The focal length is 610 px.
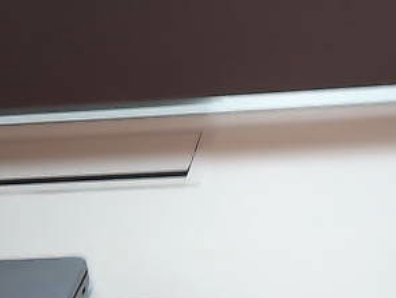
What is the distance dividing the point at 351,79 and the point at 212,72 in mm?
139

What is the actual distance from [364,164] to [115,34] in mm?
272

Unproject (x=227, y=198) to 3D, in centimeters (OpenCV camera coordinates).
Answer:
(2.4, 3.9, 48.8)

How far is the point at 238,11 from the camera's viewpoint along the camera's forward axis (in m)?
0.585

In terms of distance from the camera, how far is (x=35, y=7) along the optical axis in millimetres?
614

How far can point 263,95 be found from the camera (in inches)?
25.00

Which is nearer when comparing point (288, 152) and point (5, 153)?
point (288, 152)

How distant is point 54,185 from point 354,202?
0.853 ft

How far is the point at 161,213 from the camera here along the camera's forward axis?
48.1cm

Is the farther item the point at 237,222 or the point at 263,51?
the point at 263,51

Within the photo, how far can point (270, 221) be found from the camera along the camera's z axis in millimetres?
447

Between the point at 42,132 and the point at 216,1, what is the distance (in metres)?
0.231

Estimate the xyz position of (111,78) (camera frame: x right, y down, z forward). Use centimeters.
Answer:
(-8.6, -7.1, 63.9)

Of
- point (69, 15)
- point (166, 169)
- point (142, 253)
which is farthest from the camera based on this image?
point (69, 15)

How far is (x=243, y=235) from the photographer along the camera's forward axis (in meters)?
0.436

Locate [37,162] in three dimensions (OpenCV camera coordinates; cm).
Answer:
(-14.9, 1.4, 59.8)

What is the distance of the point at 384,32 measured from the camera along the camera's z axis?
57.4 centimetres

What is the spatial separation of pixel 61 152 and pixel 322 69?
0.872 feet

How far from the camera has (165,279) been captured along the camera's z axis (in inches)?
15.71

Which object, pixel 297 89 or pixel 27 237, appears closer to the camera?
pixel 27 237

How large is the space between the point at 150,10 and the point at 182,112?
0.122m

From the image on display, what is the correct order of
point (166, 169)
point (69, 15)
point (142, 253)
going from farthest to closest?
point (69, 15), point (166, 169), point (142, 253)

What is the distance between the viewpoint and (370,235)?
414mm
